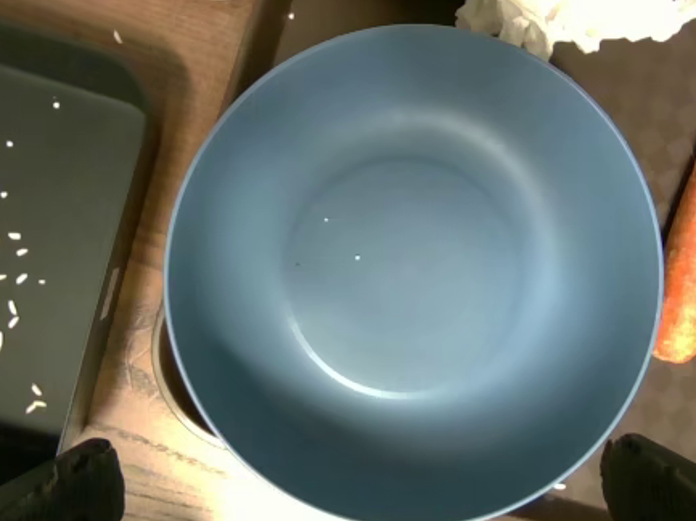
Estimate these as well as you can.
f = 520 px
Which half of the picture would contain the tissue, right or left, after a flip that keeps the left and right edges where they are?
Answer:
Right.
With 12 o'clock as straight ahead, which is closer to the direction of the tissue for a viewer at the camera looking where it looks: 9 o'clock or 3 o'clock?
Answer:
3 o'clock.
